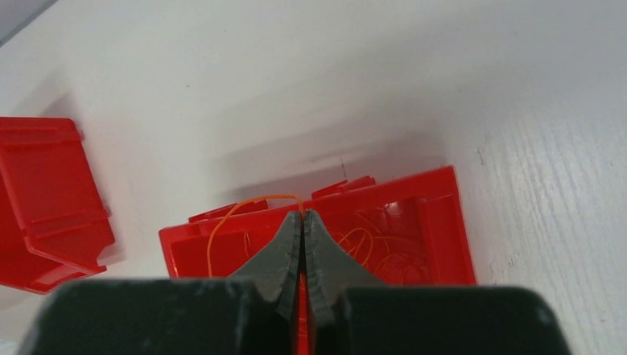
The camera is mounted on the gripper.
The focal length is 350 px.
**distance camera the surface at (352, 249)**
Roughly 0.234 metres from the viewpoint.

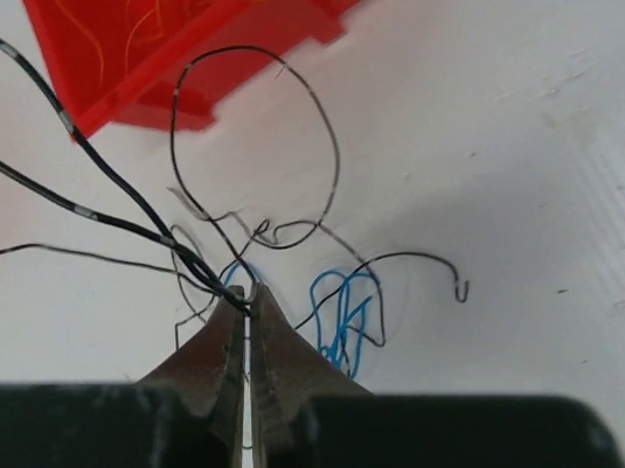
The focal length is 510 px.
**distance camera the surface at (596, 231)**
Roughly 0.228 metres from the viewpoint.

